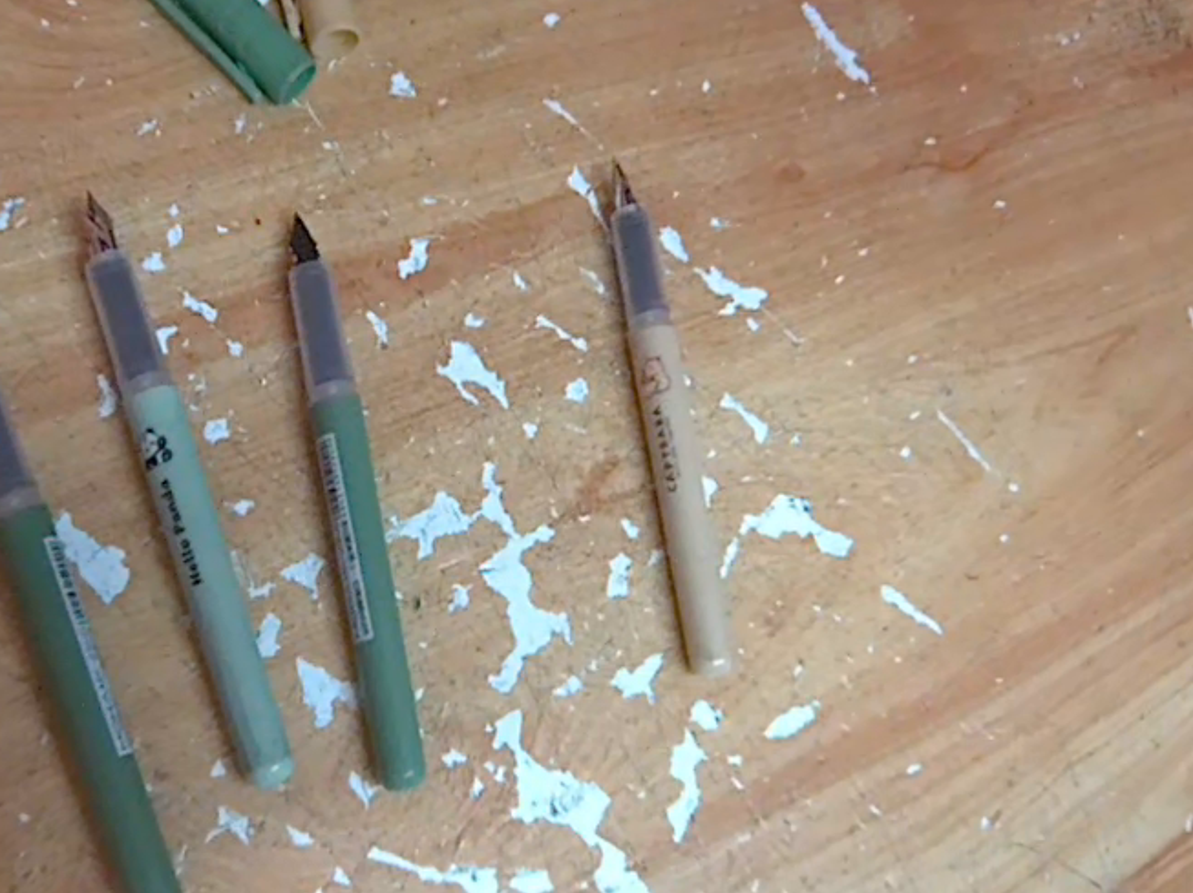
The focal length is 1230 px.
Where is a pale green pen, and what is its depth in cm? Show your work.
Position in the image: (196, 528)
Edge pixels: (89, 201), (275, 788)
Apparent size = sqrt((275 - 89)**2 + (788 - 201)**2) = 616 px
Physical size ~ 12.6 cm
Depth = focal length * physical size / apparent size = 1230 * 12.6 / 616 = 25.2 cm
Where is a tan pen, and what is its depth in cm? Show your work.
Position in the image: (671, 455)
Edge pixels: (618, 169), (718, 676)
Apparent size = sqrt((718 - 618)**2 + (676 - 169)**2) = 517 px
Physical size ~ 12.4 cm
Depth = focal length * physical size / apparent size = 1230 * 12.4 / 517 = 29.5 cm
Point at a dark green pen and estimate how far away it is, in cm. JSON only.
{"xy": [68, 647], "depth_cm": 23.9}
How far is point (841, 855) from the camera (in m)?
0.289
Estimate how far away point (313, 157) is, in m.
0.299
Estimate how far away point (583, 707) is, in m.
0.279
